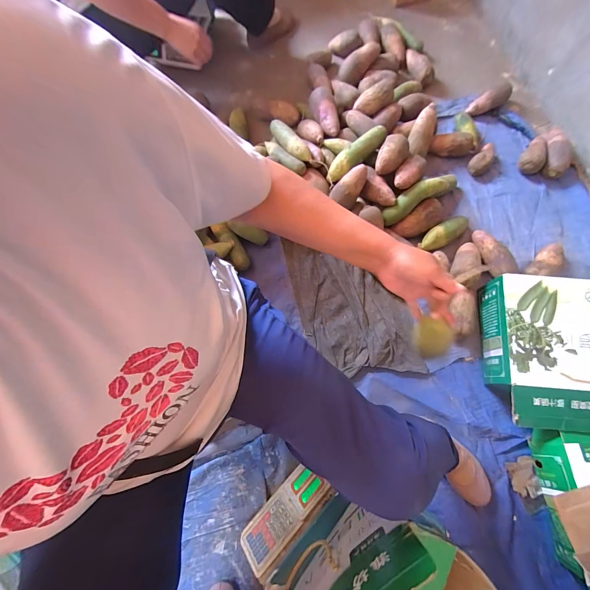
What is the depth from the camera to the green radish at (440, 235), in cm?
86.6
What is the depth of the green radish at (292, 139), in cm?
86.4
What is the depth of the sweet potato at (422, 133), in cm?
92.4
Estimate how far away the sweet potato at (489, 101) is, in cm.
103.0
